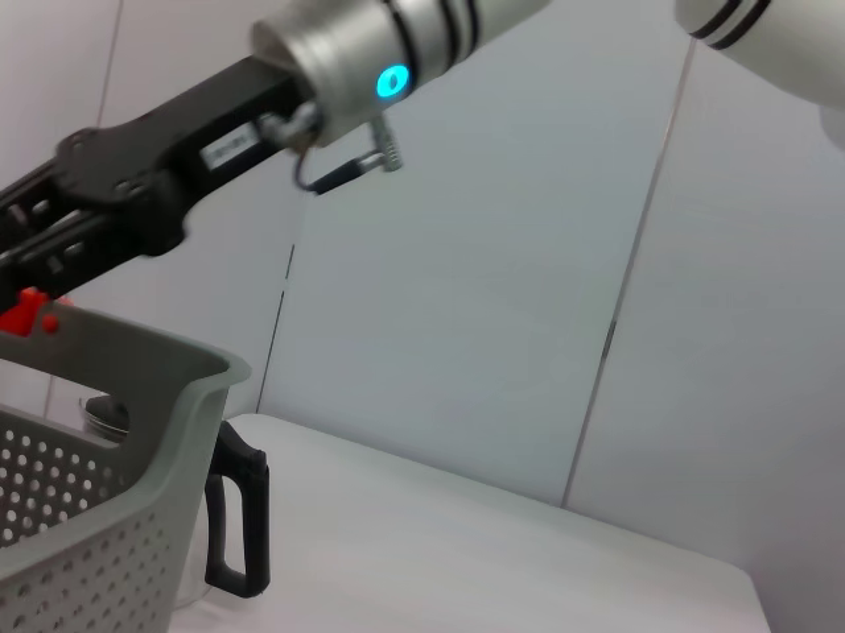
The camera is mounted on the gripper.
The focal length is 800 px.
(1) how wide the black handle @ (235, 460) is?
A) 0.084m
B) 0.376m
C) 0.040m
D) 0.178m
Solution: C
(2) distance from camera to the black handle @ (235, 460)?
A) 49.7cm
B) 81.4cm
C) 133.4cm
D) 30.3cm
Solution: A
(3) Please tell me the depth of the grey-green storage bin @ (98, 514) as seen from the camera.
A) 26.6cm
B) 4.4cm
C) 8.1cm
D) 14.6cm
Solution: A
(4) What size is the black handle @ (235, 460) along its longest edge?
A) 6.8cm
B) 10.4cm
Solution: B
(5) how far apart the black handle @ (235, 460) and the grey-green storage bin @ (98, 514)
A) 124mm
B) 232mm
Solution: B
